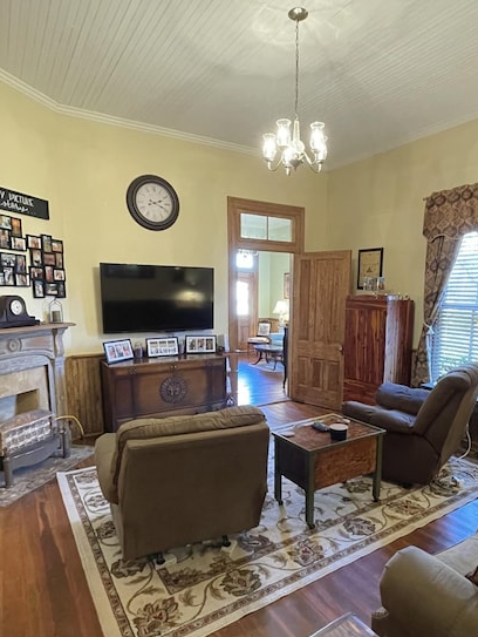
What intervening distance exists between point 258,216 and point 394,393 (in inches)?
130

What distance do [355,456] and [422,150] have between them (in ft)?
12.5

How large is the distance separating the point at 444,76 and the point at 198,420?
3638mm

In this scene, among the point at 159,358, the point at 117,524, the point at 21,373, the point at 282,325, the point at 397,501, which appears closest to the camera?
the point at 117,524

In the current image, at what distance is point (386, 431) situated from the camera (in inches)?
123

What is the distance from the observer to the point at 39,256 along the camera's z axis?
14.0 feet

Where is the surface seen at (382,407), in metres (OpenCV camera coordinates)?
(1.41, 0.88, 3.77)

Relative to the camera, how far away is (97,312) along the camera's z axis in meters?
4.88

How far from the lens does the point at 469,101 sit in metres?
4.04

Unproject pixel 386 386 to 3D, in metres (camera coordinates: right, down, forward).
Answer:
(1.48, 0.70, 3.88)

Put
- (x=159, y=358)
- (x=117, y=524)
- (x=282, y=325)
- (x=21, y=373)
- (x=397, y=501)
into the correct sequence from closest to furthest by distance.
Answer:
(x=117, y=524) < (x=397, y=501) < (x=21, y=373) < (x=159, y=358) < (x=282, y=325)

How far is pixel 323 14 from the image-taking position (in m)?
2.94

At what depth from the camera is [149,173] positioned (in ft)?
16.8

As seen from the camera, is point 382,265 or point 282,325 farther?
point 282,325

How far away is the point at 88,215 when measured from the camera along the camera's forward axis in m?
4.80

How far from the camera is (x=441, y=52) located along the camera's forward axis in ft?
10.8

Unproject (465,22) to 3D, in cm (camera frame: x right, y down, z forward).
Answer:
(159, -203, 292)

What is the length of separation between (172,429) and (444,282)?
3.72 metres

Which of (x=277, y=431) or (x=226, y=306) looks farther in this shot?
(x=226, y=306)

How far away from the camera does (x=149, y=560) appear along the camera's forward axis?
2410 mm

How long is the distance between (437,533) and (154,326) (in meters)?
3.71

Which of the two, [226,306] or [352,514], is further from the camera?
[226,306]

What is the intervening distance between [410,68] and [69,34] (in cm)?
269
